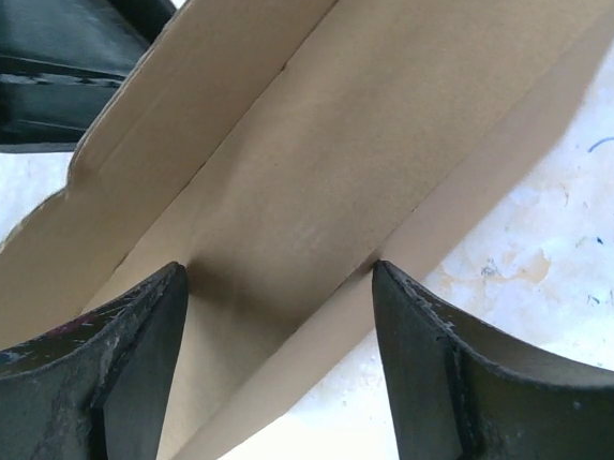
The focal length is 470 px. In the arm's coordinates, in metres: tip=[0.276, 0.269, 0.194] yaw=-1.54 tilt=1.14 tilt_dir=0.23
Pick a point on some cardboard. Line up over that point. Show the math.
Cardboard: pixel (356, 85)
Going straight down, the gripper lands at: (279, 270)
Error right in the image: about 0.031 m
Error up in the image: about 0.052 m
Image right, in the arm's axes = (cos(yaw), sin(yaw)) = (cos(-1.54), sin(-1.54)) = (0.031, -1.000)
Image up, in the arm's axes = (-sin(yaw), cos(yaw)) = (1.000, 0.031)
Move = error right * image right + error up * image up = 0.031 * (0.031, -1.000) + 0.052 * (1.000, 0.031) = (0.053, -0.029) m
Goal = tip + move = (0.276, 0.269) + (0.053, -0.029) = (0.329, 0.240) m
Distance to move = sqrt(0.053^2 + (-0.029)^2) = 0.060 m
Lined up before moving (within 0.02 m)? 0.060 >= 0.02, so no
